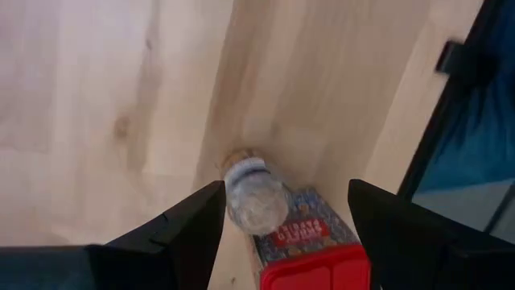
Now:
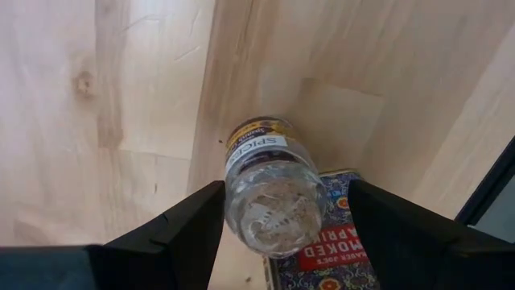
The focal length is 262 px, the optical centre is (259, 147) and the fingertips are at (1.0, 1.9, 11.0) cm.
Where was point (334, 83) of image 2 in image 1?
[292, 124]
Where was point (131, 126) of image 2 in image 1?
[153, 156]
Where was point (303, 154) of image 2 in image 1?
[275, 173]
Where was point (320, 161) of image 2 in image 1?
[286, 180]
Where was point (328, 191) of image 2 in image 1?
[293, 200]
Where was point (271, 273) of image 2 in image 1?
[256, 248]
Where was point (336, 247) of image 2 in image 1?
[298, 232]
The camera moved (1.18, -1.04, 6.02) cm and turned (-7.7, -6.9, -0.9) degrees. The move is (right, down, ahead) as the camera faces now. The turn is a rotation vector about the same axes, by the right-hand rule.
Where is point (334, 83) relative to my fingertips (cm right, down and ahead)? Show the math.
In image 1: (292, 124)
Lens distortion: small
Without the rotation = (292, 124) rotated by (7.7, 6.9, 0.9) degrees = (326, 88)
Shift in x = 326 - 334 = -8 px, too small to triangulate
Estimated depth ≈ 13.1 cm
Right of the camera = (x - centre x) · depth / focal length = (334 - 259) · 13.1 / 262 = 3.8 cm
Down from the camera = (y - centre y) · depth / focal length = (83 - 147) · 13.1 / 262 = -3.2 cm
Offset = (right, down, depth) - fingertips = (3.8, -3.2, 13.1) - (1.0, 1.9, 11.0) = (2.8, -5.1, 2.1) cm
Would the fingertips close on that exact spot? no
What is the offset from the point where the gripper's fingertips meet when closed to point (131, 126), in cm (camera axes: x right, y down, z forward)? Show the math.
In image 1: (153, 156)
Lens distortion: small
Without the rotation = (153, 156) rotated by (7.7, 6.9, 0.9) degrees = (188, 120)
Shift in x = 188 - 131 = 57 px
Pixels from centre = 188 - 259 = -71 px
Depth = (focal length · move right - pixels from centre · move ahead) / shift = (262 · 1.18 - (-71) · 6.02) / 57 = (309.16 - (-427.42)) / 57 = 736.58 / 57 = 12.9 cm
Right of the camera = (x - centre x) · depth / focal length = (131 - 259) · 12.9 / 262 = -6.3 cm
Down from the camera = (y - centre y) · depth / focal length = (126 - 147) · 12.9 / 262 = -1.0 cm
Offset = (right, down, depth) - fingertips = (-6.3, -1.0, 12.9) - (1.0, 1.9, 11.0) = (-7.3, -2.9, 1.9) cm
Would the fingertips close on that exact spot? no
